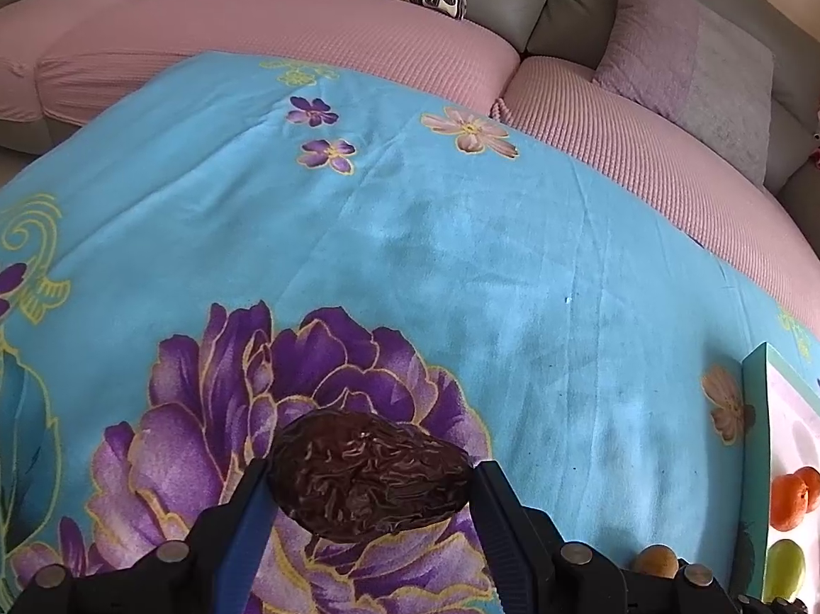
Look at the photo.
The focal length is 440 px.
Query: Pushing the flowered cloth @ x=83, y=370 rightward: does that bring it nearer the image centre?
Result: yes
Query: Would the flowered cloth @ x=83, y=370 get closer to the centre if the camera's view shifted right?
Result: no
